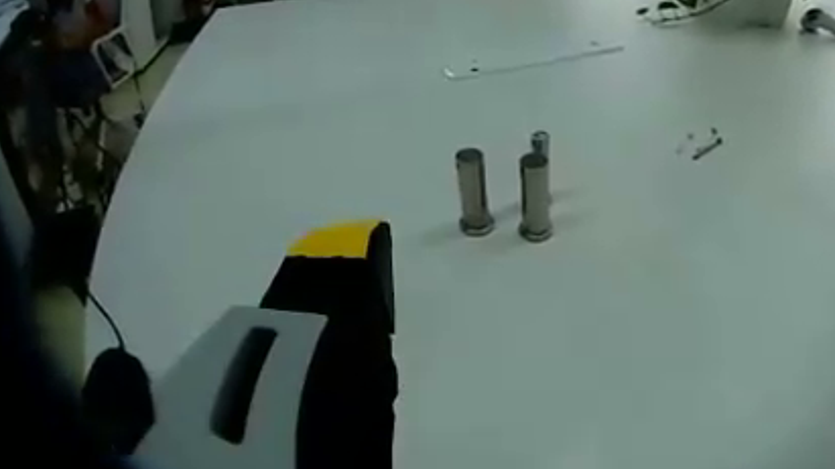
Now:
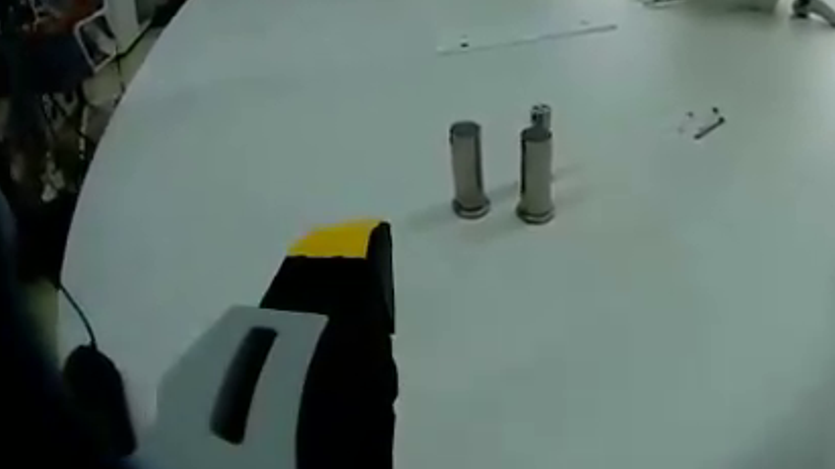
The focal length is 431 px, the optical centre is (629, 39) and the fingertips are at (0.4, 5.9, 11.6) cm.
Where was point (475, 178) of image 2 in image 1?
[480, 199]
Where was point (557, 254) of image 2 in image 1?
[560, 270]
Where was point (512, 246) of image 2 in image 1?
[516, 262]
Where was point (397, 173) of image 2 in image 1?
[405, 189]
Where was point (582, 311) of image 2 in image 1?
[577, 322]
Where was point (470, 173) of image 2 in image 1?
[475, 195]
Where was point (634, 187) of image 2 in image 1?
[633, 207]
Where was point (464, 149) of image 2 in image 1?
[469, 173]
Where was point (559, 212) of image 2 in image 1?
[559, 230]
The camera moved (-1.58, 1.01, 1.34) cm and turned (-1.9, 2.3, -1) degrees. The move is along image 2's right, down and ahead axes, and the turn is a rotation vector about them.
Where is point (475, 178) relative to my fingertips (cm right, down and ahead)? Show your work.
Same point in image 1: (480, 199)
Lens distortion: too large to triangulate
Depth ≈ 24.7 cm
Right of the camera ≈ -9.6 cm
Down from the camera ≈ 8.7 cm
Offset = (right, down, depth) - fingertips = (-9.6, 8.7, 24.7) - (0.4, 5.9, 11.6) = (-10.0, 2.8, 13.1) cm
Between the fingers? no
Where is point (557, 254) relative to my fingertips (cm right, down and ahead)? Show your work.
Same point in image 1: (560, 270)
Lens distortion: too large to triangulate
Depth ≈ 23.6 cm
Right of the camera ≈ -4.4 cm
Down from the camera ≈ 13.1 cm
Offset = (right, down, depth) - fingertips = (-4.4, 13.1, 23.6) - (0.4, 5.9, 11.6) = (-4.8, 7.2, 12.0) cm
Between the fingers? no
